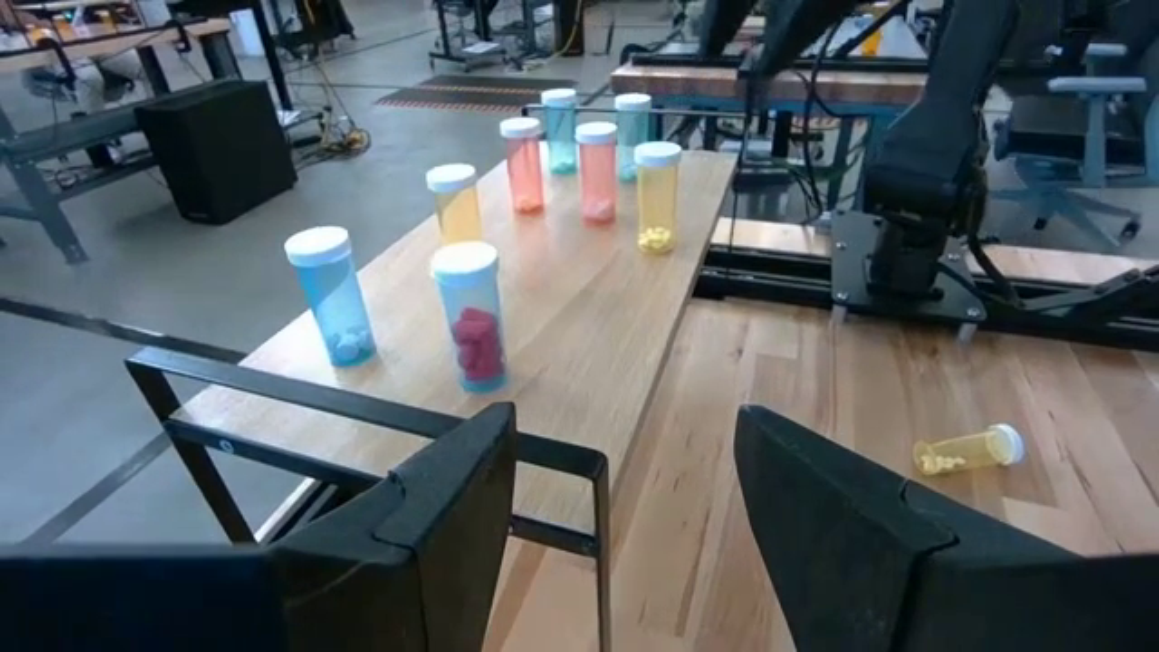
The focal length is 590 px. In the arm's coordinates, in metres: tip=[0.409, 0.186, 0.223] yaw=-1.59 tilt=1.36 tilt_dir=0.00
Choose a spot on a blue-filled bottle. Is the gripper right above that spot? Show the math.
Blue-filled bottle: at (319, 250)
Where the gripper would land: below the picture
Error right in the picture ≈ -0.122 m
Error up in the picture ≈ 0.140 m
Picture right, in the arm's axes = (cos(yaw), sin(yaw)) = (cos(-1.59), sin(-1.59)) = (-0.019, -1.000)
Picture up, in the arm's axes = (-sin(yaw), cos(yaw)) = (1.000, -0.019)
Move = error right · picture right + error up · picture up = -0.122 · (-0.019, -1.000) + 0.140 · (1.000, -0.019) = (0.142, 0.119) m
Goal = tip + move = (0.409, 0.186) + (0.142, 0.119) = (0.551, 0.305) m
Length of the move = √(0.142² + 0.119²) = 0.185 m
Lined up (within 0.02 m)? 0.185 ≥ 0.02, so no
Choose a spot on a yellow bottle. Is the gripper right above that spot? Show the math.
Yellow bottle: at (453, 178)
Where the gripper would land: below the picture
Error right in the picture ≈ -0.081 m
Error up in the picture ≈ 0.220 m
Picture right, in the arm's axes = (cos(yaw), sin(yaw)) = (cos(-1.59), sin(-1.59)) = (-0.019, -1.000)
Picture up, in the arm's axes = (-sin(yaw), cos(yaw)) = (1.000, -0.019)
Move = error right · picture right + error up · picture up = -0.081 · (-0.019, -1.000) + 0.220 · (1.000, -0.019) = (0.222, 0.077) m
Goal = tip + move = (0.409, 0.186) + (0.222, 0.077) = (0.631, 0.263) m
Length of the move = √(0.222² + 0.077²) = 0.235 m
Lined up (within 0.02 m)? 0.235 ≥ 0.02, so no
